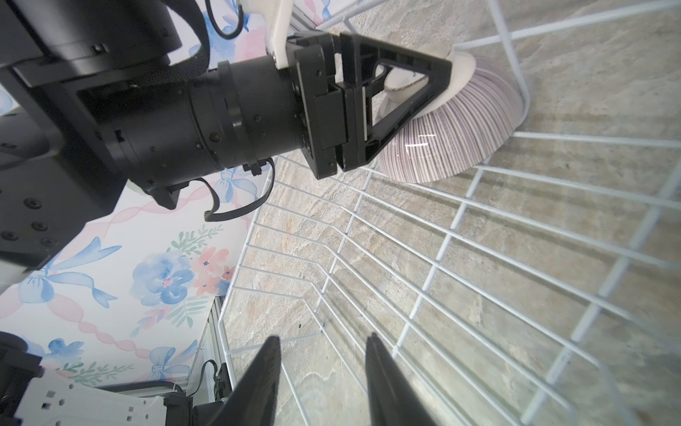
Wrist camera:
Query: Report the distance the dish rack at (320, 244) lies ahead of the fingertips along the gripper's heading. Roughly is fine. Answer in a sentence.
Result: The approach-axis offset between the TCP and the dish rack is 23cm.
